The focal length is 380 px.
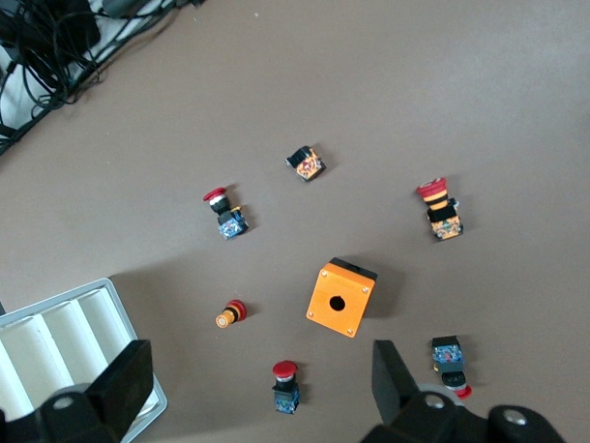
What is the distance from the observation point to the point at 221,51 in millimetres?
566

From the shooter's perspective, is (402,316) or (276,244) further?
(276,244)

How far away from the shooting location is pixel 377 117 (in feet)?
1.649

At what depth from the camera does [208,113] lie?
59.1cm

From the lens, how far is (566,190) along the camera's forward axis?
1.445 feet

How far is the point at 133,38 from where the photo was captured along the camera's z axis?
61.5 centimetres

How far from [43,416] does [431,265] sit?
483mm

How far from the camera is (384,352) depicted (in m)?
0.136

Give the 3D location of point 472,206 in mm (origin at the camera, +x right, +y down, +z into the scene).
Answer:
(227, -19, 480)

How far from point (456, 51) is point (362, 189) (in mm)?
204

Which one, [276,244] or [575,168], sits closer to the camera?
[575,168]

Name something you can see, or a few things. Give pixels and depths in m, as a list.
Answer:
- red-capped push-button [285, 385]: 0.601 m

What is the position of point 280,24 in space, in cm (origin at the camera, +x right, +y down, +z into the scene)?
(-2.1, -27.7, 52.7)

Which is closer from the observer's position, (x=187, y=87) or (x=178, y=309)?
(x=187, y=87)

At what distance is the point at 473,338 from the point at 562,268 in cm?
14.2

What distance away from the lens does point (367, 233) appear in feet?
1.754

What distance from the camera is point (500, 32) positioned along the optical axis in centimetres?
43.7

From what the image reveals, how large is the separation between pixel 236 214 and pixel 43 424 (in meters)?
0.495
